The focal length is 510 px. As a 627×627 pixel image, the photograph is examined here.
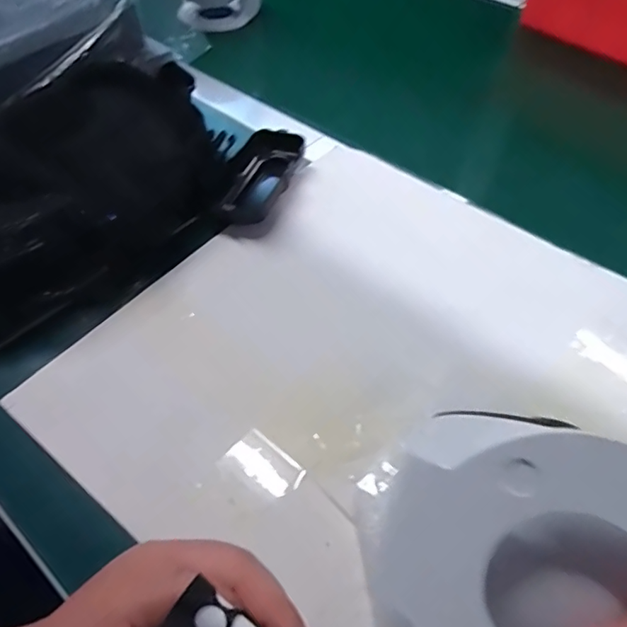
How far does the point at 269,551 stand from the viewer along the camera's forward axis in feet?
0.88

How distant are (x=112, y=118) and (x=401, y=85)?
0.52 meters

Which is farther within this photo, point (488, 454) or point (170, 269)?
point (170, 269)

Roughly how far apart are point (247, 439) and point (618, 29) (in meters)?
0.55

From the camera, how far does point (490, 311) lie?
0.38 meters

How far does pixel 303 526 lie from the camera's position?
273mm

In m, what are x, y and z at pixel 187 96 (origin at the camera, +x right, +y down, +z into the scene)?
(-0.123, -0.211, 0.498)

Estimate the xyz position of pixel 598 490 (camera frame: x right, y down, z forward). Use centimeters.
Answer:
(8.1, 5.0, 14.4)

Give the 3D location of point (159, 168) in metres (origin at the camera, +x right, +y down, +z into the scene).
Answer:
(-0.113, -0.107, 0.374)

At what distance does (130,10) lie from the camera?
0.45 meters

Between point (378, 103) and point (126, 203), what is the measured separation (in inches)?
21.41

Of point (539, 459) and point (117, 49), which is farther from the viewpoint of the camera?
point (117, 49)

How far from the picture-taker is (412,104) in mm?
797

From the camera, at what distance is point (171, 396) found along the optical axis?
330 mm

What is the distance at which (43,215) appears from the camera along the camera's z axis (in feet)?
1.17

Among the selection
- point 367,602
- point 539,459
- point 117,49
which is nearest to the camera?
point 539,459

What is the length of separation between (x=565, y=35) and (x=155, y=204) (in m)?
0.48

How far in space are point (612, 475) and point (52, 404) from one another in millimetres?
304

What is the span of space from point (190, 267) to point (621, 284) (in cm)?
32.2

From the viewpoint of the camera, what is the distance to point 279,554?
266 mm

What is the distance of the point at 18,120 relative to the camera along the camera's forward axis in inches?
14.96

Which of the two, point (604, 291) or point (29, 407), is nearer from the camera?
point (29, 407)

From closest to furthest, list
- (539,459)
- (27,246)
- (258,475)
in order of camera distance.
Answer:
(539,459)
(258,475)
(27,246)
